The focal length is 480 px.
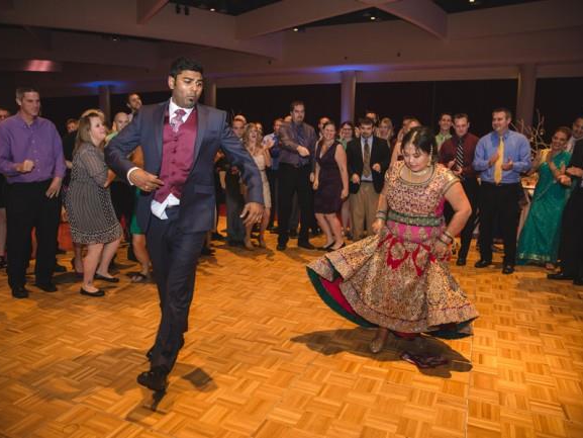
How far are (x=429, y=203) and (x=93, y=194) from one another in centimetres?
261

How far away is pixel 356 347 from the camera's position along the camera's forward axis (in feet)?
10.3

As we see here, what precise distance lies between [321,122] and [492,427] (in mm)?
4281

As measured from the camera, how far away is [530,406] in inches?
98.0

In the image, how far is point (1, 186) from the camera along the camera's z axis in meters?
4.50

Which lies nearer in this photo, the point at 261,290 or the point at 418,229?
the point at 418,229

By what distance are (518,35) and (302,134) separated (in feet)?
21.0

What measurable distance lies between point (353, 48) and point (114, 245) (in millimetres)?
8846

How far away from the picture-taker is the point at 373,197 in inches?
234

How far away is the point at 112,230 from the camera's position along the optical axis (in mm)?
3998

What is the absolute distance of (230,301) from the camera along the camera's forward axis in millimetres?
3921

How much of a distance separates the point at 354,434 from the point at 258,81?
42.4ft

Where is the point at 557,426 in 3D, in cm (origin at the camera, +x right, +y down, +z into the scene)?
(127, 99, 231)

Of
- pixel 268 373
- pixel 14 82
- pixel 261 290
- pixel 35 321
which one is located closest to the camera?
pixel 268 373

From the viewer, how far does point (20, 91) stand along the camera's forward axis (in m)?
3.68

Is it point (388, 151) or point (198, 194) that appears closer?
point (198, 194)

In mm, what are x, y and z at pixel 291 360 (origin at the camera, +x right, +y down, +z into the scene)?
(0, 855, 2920)

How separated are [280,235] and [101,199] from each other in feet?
7.75

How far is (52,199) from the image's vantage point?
3.92m

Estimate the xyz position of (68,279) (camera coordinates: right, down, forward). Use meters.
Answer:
(-2.05, 0.56, 4.41)

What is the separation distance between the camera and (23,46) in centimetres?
1288

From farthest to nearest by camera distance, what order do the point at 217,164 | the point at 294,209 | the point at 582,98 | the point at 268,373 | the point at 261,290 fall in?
the point at 582,98, the point at 294,209, the point at 217,164, the point at 261,290, the point at 268,373

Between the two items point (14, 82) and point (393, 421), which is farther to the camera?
point (14, 82)
